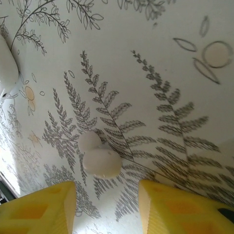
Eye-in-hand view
The fern-print tablecloth at (166, 97): more than 4 centimetres from the lens or not?
yes
The point at (39, 150): more than 30 centimetres from the lens or not?
no
The point at (67, 153): more than 7 centimetres from the lens or not?
yes
The point at (85, 131): more than 20 centimetres from the lens or not?
no
